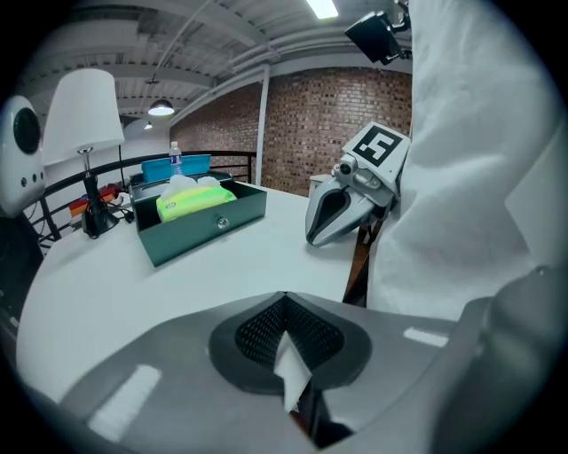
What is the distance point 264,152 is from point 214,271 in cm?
242.9

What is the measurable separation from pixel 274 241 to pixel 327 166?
73.60 inches

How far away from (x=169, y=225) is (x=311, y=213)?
198mm

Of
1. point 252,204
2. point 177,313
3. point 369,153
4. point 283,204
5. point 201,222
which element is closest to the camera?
point 177,313

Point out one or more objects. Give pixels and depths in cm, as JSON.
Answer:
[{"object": "container", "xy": [205, 225], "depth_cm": 18.7}]

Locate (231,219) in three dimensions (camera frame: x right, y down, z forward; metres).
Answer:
(-0.095, -0.012, 0.229)

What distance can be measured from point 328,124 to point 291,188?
1115 mm

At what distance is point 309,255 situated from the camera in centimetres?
19.6

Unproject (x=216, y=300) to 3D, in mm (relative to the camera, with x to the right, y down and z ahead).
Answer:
(-69, 75, 117)

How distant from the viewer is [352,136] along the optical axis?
1.432m

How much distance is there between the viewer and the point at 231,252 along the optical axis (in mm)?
186

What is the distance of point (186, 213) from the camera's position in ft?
0.562

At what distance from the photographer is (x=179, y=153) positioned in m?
0.519

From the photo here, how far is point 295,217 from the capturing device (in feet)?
1.036

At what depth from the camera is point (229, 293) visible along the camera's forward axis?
0.127m

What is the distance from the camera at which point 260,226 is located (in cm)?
26.2

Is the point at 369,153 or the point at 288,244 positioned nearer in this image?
the point at 369,153

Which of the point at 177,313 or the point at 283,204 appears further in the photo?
the point at 283,204
